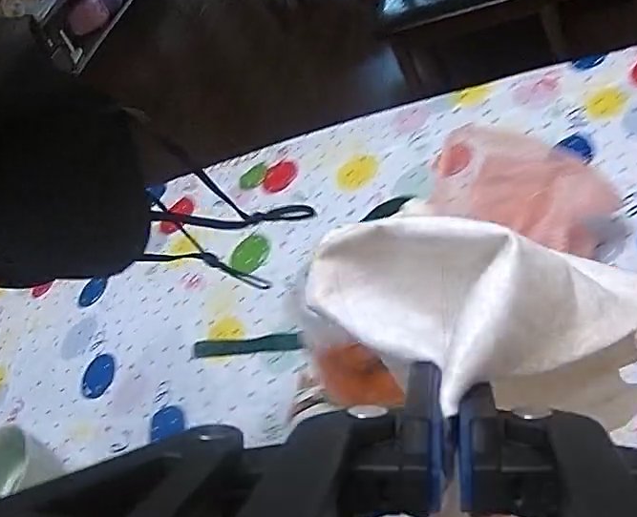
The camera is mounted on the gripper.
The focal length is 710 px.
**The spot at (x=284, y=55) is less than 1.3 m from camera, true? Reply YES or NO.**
NO

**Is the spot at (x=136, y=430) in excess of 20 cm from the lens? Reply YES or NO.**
YES

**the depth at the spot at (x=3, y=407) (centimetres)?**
Looks like 68.0 cm.

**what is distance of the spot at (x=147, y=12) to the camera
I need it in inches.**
I'd say 162.0 in.

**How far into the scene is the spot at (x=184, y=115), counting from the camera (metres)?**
Maybe 2.813 m.

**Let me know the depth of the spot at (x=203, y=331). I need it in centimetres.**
61.1 cm.

